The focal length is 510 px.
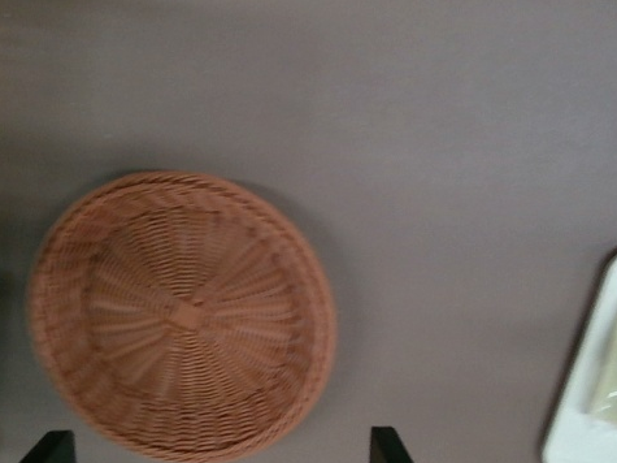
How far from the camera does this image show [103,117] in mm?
484

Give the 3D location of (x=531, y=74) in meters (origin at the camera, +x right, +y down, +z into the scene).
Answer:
(0.200, -0.140, 0.466)

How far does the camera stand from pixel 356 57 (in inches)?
18.42

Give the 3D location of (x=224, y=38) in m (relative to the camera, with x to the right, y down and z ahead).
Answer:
(-0.077, -0.175, 0.468)

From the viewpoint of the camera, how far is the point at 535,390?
524 millimetres

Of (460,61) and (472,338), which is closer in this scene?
(460,61)

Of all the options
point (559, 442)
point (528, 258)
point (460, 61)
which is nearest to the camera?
point (460, 61)

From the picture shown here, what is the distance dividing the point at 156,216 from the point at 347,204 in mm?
185

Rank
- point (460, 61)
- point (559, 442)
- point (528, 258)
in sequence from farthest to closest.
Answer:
point (559, 442) → point (528, 258) → point (460, 61)

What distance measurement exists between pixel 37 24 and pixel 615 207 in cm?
56.8

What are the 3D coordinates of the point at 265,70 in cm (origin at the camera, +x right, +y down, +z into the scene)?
(-4.0, -14.7, 47.2)

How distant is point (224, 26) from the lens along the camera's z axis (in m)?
0.466

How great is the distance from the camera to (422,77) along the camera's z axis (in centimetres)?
46.9

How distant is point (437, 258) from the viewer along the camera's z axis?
50.0 cm

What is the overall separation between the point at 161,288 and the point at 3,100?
236 mm

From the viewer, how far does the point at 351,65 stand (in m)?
0.469

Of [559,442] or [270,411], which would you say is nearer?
[270,411]

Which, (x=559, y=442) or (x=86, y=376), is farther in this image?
(x=559, y=442)

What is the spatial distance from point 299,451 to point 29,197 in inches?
15.47

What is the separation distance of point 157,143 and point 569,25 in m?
0.386

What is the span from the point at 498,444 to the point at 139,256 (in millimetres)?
429

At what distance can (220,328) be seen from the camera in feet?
1.664

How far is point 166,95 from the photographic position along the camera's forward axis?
47.8 centimetres
